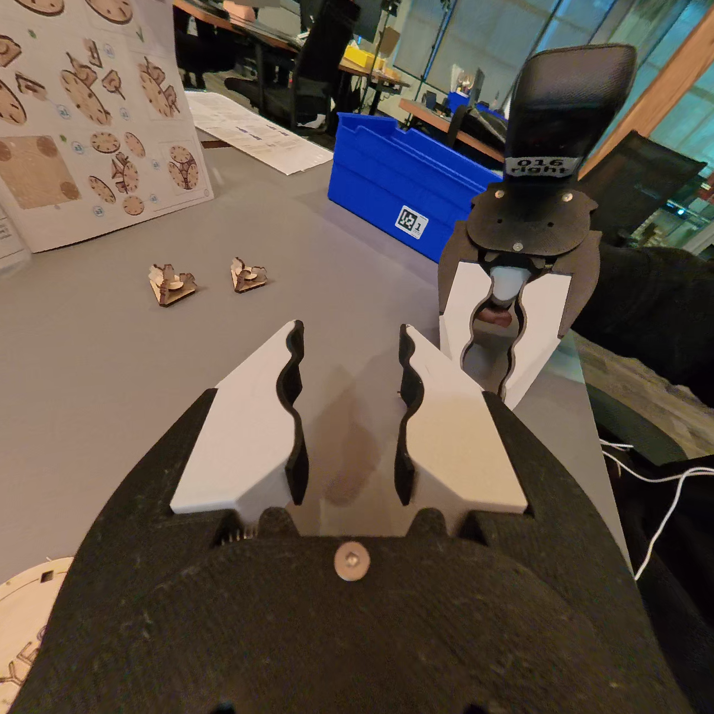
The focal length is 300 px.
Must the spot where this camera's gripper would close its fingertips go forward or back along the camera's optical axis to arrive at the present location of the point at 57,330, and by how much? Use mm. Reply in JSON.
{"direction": "forward", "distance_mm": 23}

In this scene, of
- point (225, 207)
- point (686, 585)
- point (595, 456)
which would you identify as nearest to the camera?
point (686, 585)

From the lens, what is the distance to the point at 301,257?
0.318 m

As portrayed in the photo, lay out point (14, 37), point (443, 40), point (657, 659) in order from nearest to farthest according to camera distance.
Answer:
1. point (657, 659)
2. point (14, 37)
3. point (443, 40)

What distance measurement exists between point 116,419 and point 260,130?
1.954ft

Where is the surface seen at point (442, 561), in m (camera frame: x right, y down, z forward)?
(0.014, 0.034, 0.050)

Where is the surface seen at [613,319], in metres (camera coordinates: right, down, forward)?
(0.240, -0.035, 0.280)

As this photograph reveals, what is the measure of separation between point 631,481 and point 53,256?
1.606ft

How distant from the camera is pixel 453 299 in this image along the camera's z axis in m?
0.205

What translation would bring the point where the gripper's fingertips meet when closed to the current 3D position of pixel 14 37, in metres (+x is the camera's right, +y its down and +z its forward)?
(-0.198, -0.170, 0.020)

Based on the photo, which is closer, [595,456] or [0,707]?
[0,707]

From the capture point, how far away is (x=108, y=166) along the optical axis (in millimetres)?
231

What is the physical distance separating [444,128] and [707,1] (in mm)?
4988

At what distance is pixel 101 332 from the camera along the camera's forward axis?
18.4 cm

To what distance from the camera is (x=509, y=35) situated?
4.535 meters

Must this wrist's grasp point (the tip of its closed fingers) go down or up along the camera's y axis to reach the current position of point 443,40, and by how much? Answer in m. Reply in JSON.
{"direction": "up", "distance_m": 5.002}

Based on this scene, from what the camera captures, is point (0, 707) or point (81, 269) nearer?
point (0, 707)

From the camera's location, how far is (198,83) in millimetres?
2160

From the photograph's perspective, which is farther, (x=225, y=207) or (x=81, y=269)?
(x=225, y=207)

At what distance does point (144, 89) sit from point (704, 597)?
0.538 metres

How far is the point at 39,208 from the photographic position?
19.9cm

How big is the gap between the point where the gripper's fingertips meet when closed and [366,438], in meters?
0.083

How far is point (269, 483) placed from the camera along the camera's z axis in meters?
0.067

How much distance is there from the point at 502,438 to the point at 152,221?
32.8 cm

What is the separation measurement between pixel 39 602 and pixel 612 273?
0.403m

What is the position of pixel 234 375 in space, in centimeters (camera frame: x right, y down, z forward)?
(-4.1, 0.6, 9.9)

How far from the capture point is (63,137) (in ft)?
0.663
